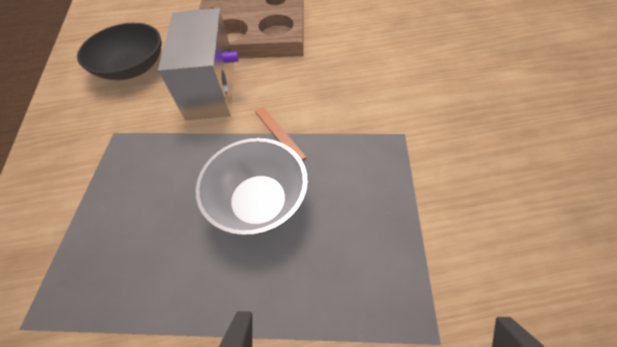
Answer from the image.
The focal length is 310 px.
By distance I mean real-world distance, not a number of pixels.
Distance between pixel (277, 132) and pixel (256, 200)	8.7 cm
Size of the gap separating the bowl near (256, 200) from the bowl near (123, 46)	18.8 cm
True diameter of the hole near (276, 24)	5.0 cm
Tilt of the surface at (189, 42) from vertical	90 deg
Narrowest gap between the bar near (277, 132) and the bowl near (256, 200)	2.0 cm
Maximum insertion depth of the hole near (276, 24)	1.7 cm
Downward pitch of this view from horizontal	57 deg
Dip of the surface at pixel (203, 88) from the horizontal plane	90 deg
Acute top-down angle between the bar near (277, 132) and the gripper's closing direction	55 deg
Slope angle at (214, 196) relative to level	56 deg
